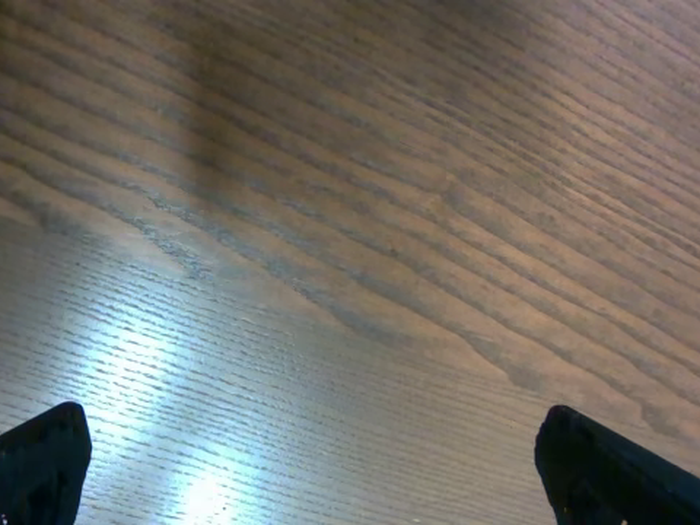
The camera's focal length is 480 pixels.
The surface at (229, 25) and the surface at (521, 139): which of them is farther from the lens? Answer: surface at (521, 139)
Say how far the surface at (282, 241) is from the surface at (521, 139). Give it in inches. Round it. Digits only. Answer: 4
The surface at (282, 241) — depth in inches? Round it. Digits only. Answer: 8
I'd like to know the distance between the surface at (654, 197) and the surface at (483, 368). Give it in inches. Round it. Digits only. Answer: 4
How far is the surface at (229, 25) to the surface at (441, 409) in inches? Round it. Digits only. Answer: 8
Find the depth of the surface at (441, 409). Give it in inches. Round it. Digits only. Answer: 9
